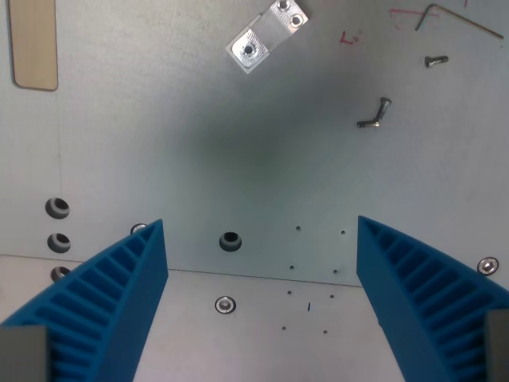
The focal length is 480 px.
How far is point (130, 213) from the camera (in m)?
0.376
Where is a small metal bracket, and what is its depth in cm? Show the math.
Location: (273, 27)
Edge pixels: (254, 19), (277, 45)
Span in the image = sqrt((277 - 254)^2 + (45 - 19)^2) = 35 px
Physical span: about 2.1 cm
Depth = focal length * physical span / span in the image = 480 * 2.1 / 35 = 28.8 cm
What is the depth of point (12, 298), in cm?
40.6
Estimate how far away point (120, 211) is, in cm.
37.5
